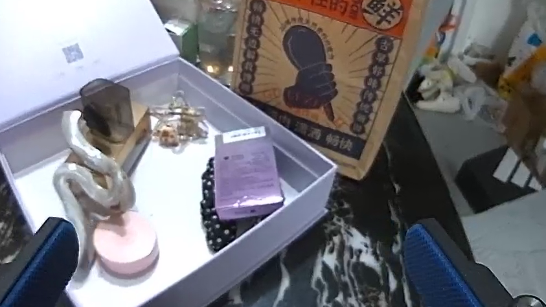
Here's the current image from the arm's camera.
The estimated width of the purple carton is 5.0 centimeters.
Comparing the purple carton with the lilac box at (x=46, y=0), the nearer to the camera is the purple carton.
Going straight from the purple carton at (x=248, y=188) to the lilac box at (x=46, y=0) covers 29.3 centimeters.
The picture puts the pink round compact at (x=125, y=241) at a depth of 28.0 centimeters.
